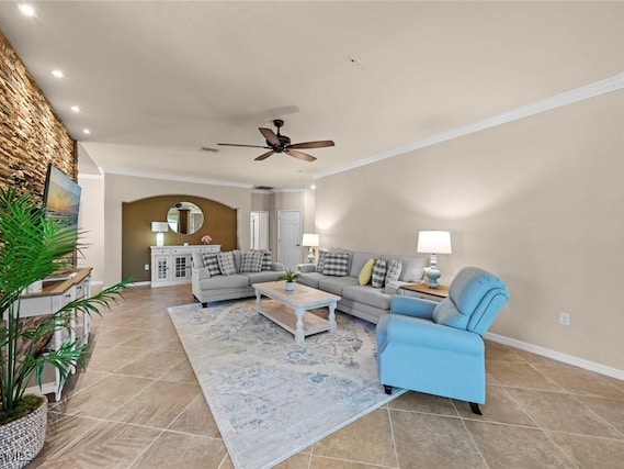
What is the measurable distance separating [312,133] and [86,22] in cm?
250

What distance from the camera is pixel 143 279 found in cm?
641

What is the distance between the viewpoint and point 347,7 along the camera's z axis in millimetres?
1677

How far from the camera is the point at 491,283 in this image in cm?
196

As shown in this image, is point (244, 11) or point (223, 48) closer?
point (244, 11)

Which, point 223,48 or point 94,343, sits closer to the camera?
point 223,48

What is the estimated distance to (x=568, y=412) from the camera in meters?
2.03

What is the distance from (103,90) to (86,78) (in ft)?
0.72

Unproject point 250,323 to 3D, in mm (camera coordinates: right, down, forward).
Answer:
(-833, 1201, 3730)

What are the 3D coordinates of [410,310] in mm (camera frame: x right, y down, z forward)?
(937, 721, 2649)

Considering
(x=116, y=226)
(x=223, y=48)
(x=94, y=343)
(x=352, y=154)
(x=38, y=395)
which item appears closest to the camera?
(x=38, y=395)

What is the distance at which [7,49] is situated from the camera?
197 centimetres

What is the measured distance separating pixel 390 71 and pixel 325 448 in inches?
110

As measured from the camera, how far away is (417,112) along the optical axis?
3171mm

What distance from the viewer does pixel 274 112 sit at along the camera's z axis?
10.3 feet

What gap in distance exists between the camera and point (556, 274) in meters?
2.86

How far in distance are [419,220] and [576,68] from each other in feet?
7.61

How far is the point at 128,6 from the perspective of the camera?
167 cm

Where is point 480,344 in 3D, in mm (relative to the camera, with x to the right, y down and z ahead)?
(1177, 766, 1950)

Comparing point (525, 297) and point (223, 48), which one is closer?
point (223, 48)

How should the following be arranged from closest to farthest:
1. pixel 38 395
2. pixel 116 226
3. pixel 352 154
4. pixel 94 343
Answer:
pixel 38 395
pixel 94 343
pixel 352 154
pixel 116 226

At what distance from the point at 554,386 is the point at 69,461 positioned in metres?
3.49

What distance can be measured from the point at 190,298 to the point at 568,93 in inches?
235
